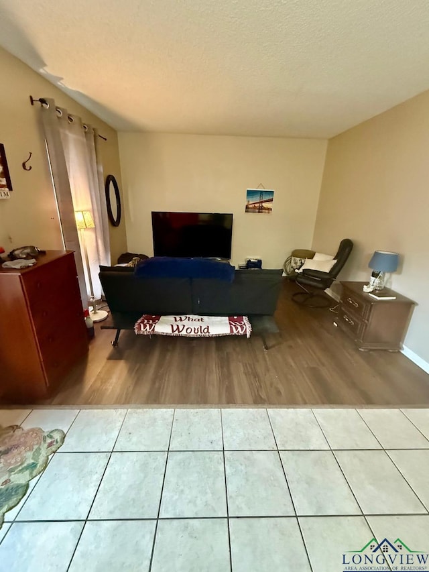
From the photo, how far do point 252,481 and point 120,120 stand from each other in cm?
445

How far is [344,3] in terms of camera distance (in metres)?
1.33

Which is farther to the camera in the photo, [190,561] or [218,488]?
[218,488]

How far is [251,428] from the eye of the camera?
5.49 feet

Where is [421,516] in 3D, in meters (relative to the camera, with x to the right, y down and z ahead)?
(1.04, 1.16, 1.22)

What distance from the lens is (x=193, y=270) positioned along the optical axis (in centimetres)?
224

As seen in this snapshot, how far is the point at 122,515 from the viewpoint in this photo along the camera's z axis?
3.94 ft

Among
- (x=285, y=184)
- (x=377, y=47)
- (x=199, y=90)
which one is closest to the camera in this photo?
(x=377, y=47)

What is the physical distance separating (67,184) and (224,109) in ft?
6.68

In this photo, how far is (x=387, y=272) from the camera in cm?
258

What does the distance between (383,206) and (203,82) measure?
7.85ft

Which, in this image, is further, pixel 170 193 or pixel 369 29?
pixel 170 193

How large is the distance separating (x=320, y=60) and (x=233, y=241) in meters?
3.11

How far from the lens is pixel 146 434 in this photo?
1.61m

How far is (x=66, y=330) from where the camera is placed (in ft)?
6.77

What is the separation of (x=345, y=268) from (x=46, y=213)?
393 cm

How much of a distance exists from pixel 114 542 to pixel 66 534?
9.3 inches

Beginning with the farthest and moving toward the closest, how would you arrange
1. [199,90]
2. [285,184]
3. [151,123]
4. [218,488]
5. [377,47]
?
[285,184] → [151,123] → [199,90] → [377,47] → [218,488]

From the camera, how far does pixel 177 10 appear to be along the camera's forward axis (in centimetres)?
141

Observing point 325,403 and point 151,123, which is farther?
point 151,123

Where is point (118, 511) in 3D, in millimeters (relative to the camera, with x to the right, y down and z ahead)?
(-478, 1128, 1217)

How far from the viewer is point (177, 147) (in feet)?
14.1

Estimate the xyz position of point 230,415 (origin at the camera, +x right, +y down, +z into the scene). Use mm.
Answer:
(119, 941, 1767)
